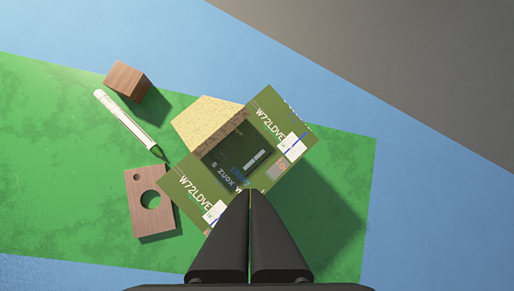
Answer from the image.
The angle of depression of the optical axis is 79 deg.
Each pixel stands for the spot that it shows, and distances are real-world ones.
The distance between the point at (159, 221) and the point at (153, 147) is 9.0cm.
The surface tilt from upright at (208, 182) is 90 deg.
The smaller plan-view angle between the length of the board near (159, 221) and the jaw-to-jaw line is 78 deg.
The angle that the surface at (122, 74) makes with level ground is 0 deg.
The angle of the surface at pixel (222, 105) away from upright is 28 deg.
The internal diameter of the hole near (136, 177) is 0.8cm.
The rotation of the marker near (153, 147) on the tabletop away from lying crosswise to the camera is 45 deg.
